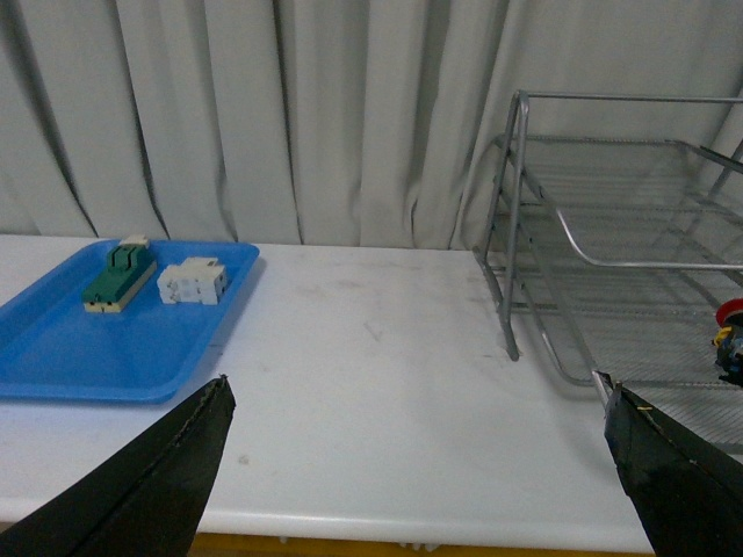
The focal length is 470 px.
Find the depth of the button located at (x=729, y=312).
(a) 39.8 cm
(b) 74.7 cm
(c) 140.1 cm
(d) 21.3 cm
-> a
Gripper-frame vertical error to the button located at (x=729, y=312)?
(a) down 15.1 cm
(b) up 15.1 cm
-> a
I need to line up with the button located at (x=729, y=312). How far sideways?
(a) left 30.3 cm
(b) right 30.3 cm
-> b
